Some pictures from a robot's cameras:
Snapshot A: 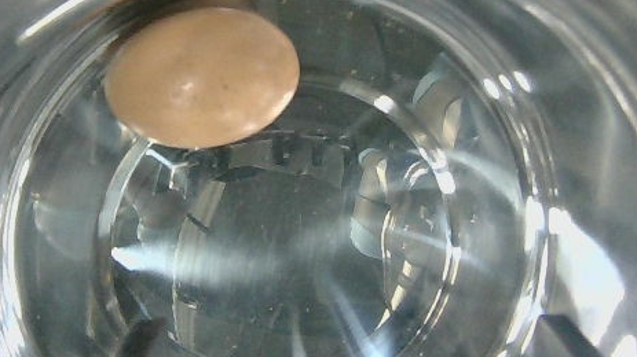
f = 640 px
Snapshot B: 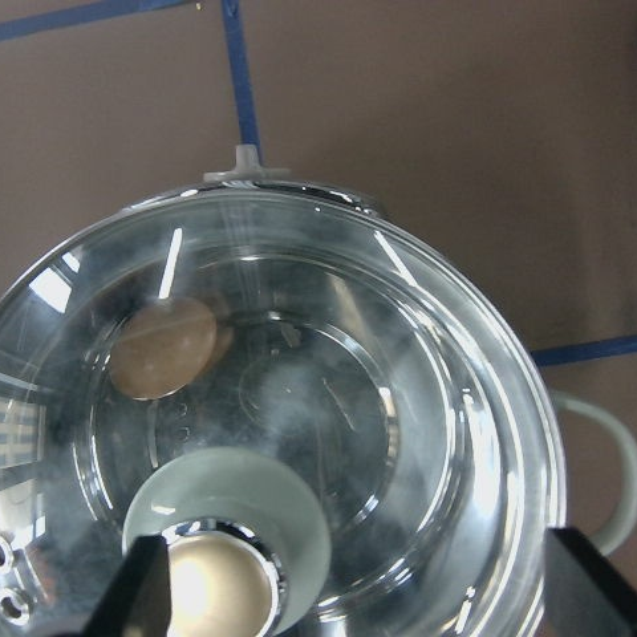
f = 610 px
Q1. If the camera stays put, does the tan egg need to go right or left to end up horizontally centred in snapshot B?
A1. right

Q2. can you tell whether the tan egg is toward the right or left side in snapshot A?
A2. left

